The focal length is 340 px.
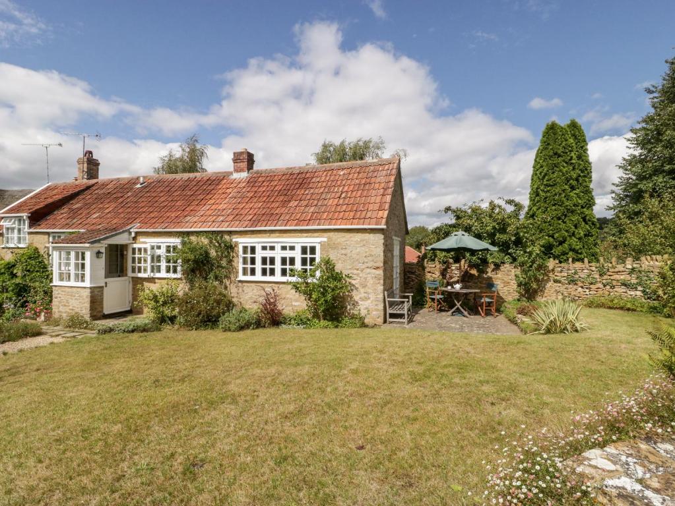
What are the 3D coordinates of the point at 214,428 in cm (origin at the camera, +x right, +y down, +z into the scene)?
(-179, 256, 493)

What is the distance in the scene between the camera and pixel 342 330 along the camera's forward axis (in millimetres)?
11391

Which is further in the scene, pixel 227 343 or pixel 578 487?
pixel 227 343

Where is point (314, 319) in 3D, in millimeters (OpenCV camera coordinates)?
(-838, 2431, 12273)

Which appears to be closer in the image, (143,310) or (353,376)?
(353,376)

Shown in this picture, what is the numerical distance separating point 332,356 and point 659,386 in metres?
5.83

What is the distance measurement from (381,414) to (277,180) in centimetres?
1289

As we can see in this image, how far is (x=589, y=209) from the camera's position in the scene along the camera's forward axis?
61.1 feet

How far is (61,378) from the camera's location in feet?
23.5

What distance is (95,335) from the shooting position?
1114 cm

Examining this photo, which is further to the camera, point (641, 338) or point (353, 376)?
point (641, 338)

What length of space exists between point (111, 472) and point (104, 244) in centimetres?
1195

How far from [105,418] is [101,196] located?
1687cm

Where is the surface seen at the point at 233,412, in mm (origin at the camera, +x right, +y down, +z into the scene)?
(-1678, 2565, 5441)

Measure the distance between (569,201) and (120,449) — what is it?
71.3ft

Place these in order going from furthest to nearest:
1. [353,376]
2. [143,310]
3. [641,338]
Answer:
[143,310] → [641,338] → [353,376]

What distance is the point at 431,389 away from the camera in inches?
243

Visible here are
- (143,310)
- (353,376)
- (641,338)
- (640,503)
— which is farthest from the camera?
(143,310)

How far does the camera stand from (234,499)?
139 inches

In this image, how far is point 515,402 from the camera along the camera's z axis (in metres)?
5.54

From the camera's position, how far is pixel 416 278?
18.3m

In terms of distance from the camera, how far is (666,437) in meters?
3.42

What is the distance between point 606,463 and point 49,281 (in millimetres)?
19261
